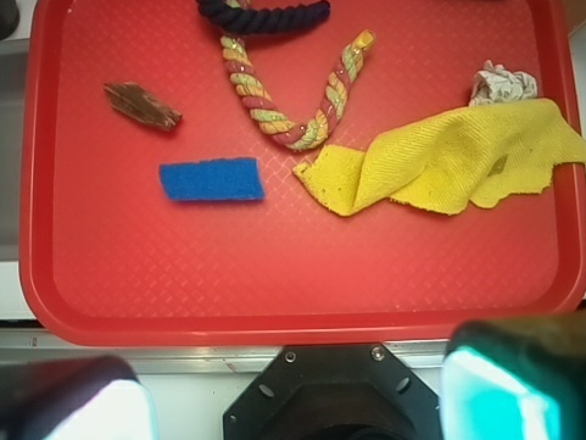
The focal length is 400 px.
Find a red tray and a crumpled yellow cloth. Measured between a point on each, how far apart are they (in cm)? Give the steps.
Red tray: at (296, 294), depth ~ 28.6 cm
Crumpled yellow cloth: at (451, 159), depth ~ 28.1 cm
Difference in the image plane ~ 14.5 cm
Depth difference = 28.6 - 28.1 = 0.5 cm
Straight-line distance = sqrt(difference in the image plane**2 + depth difference**2) = sqrt(14.5**2 + 0.5**2) = 14.5 cm
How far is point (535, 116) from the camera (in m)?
0.27
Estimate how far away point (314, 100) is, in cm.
29.5
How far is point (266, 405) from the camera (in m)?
0.27
